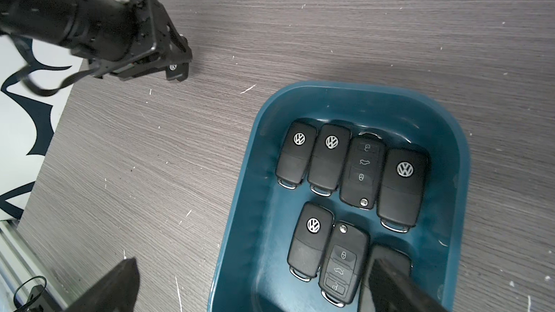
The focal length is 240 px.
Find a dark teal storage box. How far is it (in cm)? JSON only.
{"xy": [265, 307], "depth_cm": 25.3}
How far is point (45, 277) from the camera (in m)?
0.42
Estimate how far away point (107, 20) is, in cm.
21.5
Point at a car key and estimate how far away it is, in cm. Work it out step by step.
Pixel: (313, 227)
Edges: (298, 278), (320, 206)
Size in the image = sqrt((320 - 298)**2 + (278 - 206)**2) = 75 px
True size ~ 6.9 cm
Depth = focal length * true size / size in the image = 240 * 6.9 / 75 = 22.1 cm
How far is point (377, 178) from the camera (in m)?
0.22
